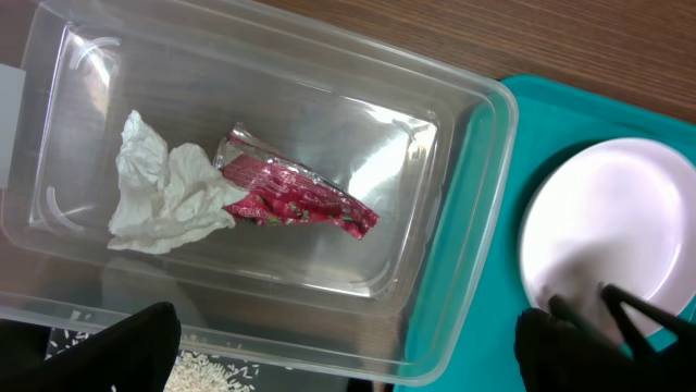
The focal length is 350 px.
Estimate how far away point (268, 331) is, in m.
0.305
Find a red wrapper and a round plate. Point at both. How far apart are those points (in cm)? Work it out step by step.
Red wrapper: at (294, 197), depth ≈ 25.9 cm
Round plate: at (610, 221), depth ≈ 31.9 cm
Gap across the image ≈ 28.0 cm
Depth gap = 31.9 − 25.9 = 6.0 cm
Total distance = √(gap across the image² + depth gap²) = √(28.0² + 6.0²) = 28.6 cm
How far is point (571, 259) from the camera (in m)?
0.319
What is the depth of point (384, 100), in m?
0.291
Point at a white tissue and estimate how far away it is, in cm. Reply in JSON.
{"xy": [177, 192], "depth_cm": 23.8}
